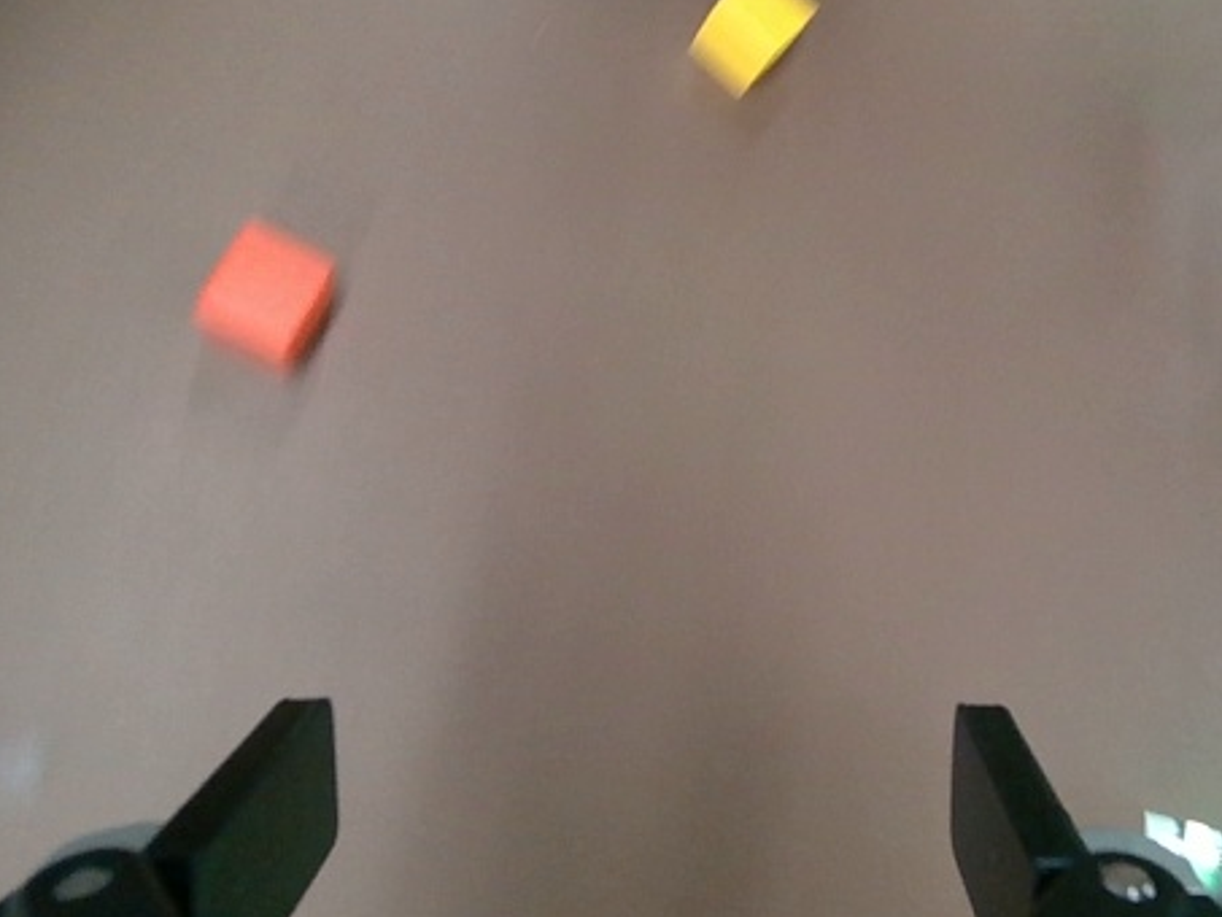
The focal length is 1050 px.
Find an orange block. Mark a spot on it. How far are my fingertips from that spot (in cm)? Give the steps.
Where the fingertips would meet: pixel (649, 725), depth ≈ 16.4 cm
Orange block: pixel (265, 298), depth ≈ 53.0 cm
Forward = object depth − fingertip depth = 53.0 − 16.4 = 36.6 cm
Right of the fingertips ≈ -21.8 cm
Down from the fingertips ≈ -7.8 cm
Total distance = √(forward² + right² + down²) = √(36.6² + (-21.8)² + (-7.8)²) = 43.3 cm
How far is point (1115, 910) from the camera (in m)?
0.10
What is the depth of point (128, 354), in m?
0.54
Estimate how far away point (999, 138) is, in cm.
77.3
